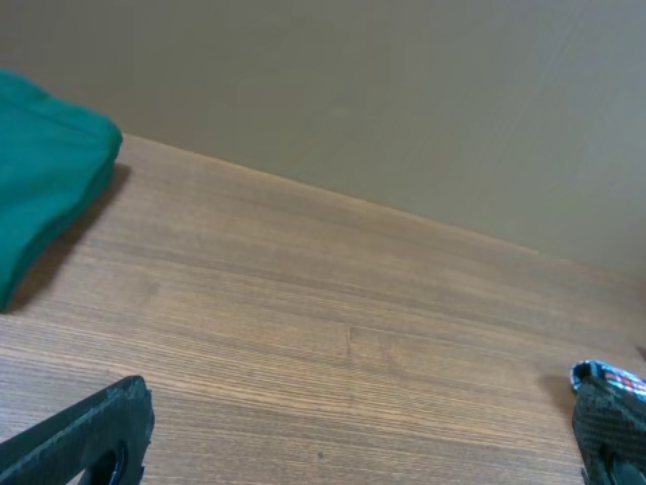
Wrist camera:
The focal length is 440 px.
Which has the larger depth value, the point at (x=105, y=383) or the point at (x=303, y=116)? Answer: The point at (x=303, y=116) is further away.
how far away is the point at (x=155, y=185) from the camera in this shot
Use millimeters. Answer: It's roughly 500 mm from the lens.
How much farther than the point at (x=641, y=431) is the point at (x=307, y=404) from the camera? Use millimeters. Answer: About 239 mm further away.
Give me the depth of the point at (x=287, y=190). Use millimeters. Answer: Close to 586 mm.
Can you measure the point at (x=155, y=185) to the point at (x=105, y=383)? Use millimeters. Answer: They're about 270 mm apart.
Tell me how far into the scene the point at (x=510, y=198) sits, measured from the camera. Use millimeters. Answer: Approximately 631 mm.
